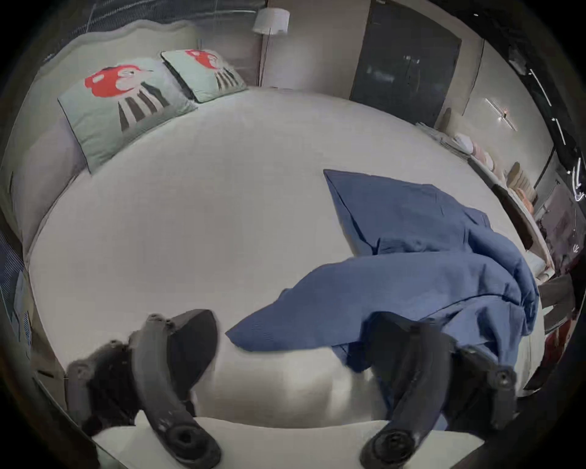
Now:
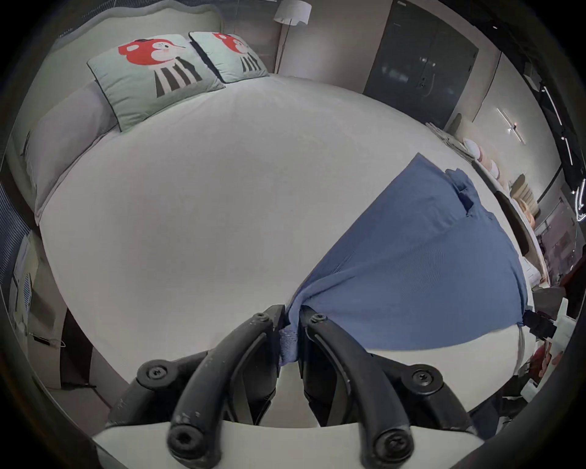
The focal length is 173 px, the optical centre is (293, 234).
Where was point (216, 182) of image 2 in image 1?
[156, 254]
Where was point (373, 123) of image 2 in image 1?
[358, 133]
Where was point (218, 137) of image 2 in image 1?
[169, 182]
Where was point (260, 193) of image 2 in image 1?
[200, 270]
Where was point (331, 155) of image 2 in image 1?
[298, 192]
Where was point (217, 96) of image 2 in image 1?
[186, 121]
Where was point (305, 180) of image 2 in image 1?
[258, 241]
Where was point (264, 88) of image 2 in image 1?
[238, 106]
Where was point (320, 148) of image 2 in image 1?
[285, 184]
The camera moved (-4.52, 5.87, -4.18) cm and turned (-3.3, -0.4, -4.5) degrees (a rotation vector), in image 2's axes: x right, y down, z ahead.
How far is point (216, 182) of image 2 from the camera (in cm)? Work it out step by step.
Match in image 1: (156, 254)
Lens distortion: too large to triangulate
Depth by eye ~ 17.5 cm
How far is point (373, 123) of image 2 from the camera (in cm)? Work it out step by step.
Match in image 1: (358, 133)
Lens distortion: too large to triangulate
Depth by eye ~ 41.5 cm
